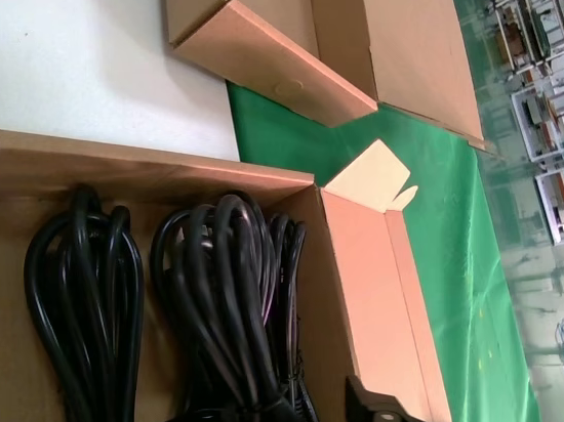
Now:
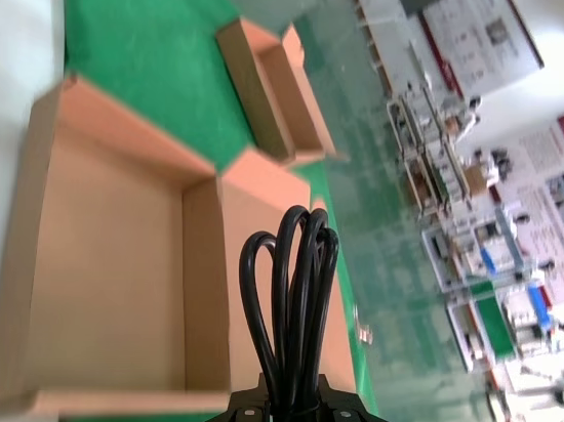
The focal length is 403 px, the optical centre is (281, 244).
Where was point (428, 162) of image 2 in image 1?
[526, 7]
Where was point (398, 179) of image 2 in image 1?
[486, 35]
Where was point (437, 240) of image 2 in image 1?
[529, 104]
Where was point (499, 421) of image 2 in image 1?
out of view
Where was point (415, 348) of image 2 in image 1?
[499, 217]
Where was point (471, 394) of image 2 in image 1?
[555, 268]
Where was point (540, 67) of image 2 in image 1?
out of view
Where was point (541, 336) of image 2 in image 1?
out of view
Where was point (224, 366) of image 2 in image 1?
[368, 76]
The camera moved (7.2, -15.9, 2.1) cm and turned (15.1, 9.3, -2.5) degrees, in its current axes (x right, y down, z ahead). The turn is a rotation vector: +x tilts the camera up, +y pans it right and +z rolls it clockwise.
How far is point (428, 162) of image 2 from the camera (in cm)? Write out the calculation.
Same point in image 1: (526, 7)
Lens distortion: small
Without the rotation = (526, 7) rotated by (-15.1, -9.3, 2.5) degrees = (431, 153)
Parallax in y = 153 - 162 = -9 px, too small to triangulate
Depth ≈ 537.8 cm
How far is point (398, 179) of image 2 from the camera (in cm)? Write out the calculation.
Same point in image 1: (486, 35)
Lens distortion: small
Without the rotation = (486, 35) rotated by (-15.1, -9.3, 2.5) degrees = (401, 171)
Parallax in y = 171 - 179 = -8 px, too small to triangulate
Depth ≈ 504.7 cm
